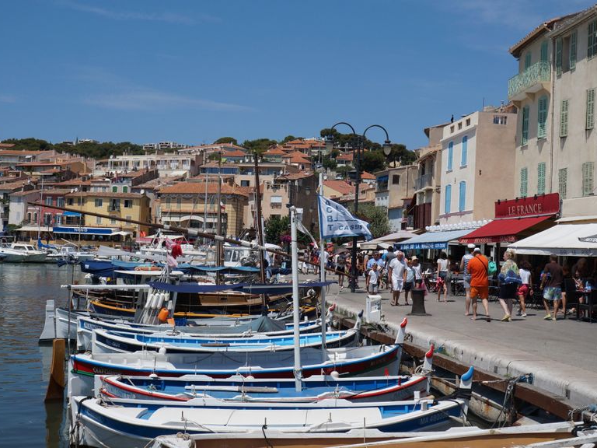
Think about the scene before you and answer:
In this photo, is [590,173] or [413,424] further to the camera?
[590,173]

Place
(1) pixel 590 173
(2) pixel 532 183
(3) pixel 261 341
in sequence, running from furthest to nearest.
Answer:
1. (2) pixel 532 183
2. (1) pixel 590 173
3. (3) pixel 261 341

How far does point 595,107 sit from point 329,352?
1845 centimetres

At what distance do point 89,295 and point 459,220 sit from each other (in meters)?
22.6

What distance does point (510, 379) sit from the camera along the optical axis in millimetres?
12039

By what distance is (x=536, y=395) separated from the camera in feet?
37.0

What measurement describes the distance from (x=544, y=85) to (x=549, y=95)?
0.47m

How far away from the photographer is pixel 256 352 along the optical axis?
16568 mm

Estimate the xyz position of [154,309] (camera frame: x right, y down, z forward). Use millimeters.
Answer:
(-4550, 2713, 24954)

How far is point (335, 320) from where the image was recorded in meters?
24.6

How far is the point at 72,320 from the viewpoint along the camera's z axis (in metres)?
24.9

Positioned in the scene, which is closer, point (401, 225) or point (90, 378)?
point (90, 378)

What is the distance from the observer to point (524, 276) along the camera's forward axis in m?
22.9

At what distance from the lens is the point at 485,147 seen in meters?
41.9

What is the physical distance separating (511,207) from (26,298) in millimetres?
28242

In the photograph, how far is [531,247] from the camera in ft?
79.7

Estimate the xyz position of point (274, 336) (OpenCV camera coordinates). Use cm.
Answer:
(-59, 282, 1975)

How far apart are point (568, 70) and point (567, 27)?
70.9 inches

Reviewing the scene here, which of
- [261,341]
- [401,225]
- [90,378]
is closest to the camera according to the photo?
[90,378]

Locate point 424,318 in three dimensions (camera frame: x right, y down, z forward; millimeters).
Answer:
(3485, 2606, 21654)

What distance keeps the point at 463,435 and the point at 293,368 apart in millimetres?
5612

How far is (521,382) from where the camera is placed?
39.5 feet

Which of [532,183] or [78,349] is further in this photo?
[532,183]
